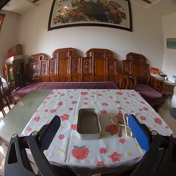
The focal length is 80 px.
**How far is point column 107, row 110 from where the picture was taken?**
60.8 centimetres.

**Depth to the empty grey metal tin at pixel column 89, row 123, please.**
48.1 centimetres.

**From this vantage point, how far off is point column 36, row 89?**
97.0 centimetres.

**How far is the empty grey metal tin at pixel column 89, row 123 away from point column 107, row 110?**
19.5 centimetres.

**Let me know the depth of point column 127, row 152.**
27.2 centimetres.

**Is distance camera to point column 74, row 40 smaller than 360 centimetres?**
Yes.

**Point column 92, row 130 closer than 20 centimetres to the lens?**
No.

**Which sits closer to the camera, the carved wooden sofa at pixel column 74, row 70 or the strawberry-print tablecloth at pixel column 94, row 149, in this frame?**
The strawberry-print tablecloth.

